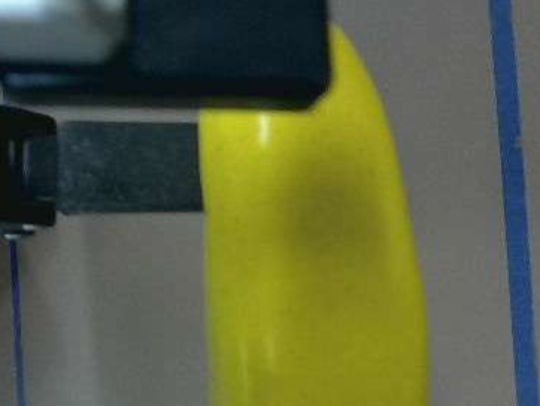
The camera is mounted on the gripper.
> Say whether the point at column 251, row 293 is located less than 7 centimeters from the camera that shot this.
No.
